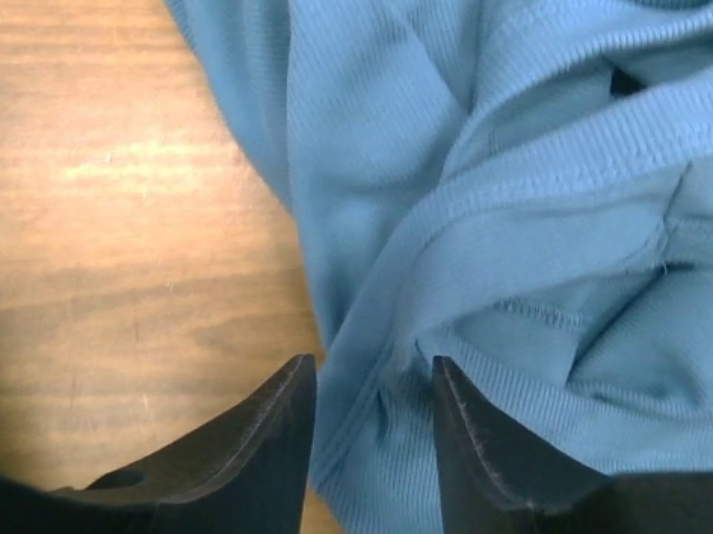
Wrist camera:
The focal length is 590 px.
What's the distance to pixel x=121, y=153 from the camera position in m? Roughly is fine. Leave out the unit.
0.18
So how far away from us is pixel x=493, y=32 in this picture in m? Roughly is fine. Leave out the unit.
0.14
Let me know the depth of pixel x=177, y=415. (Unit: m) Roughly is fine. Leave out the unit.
0.18
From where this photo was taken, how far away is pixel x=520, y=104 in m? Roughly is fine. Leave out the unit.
0.14
